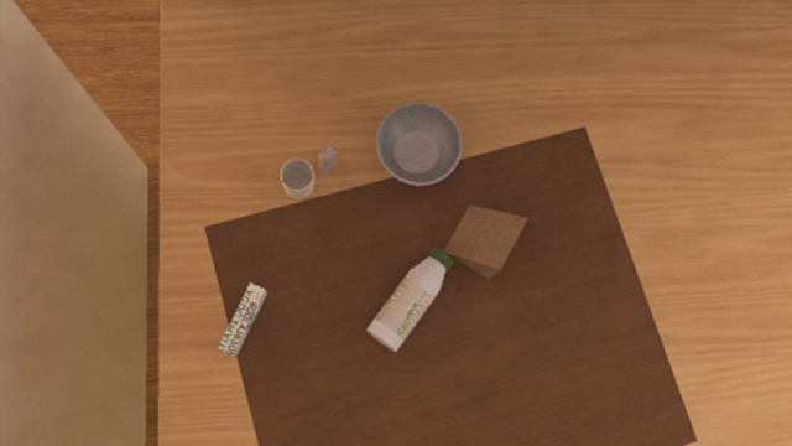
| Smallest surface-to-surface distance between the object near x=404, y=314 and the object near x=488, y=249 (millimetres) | 8 millimetres |
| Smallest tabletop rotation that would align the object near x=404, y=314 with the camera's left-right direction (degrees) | 54° |
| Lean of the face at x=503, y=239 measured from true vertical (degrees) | 44° |
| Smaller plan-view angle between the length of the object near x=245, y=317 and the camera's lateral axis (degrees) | 66° |
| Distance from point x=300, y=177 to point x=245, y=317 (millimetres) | 185 millimetres |
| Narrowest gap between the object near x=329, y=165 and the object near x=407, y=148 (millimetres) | 49 millimetres |
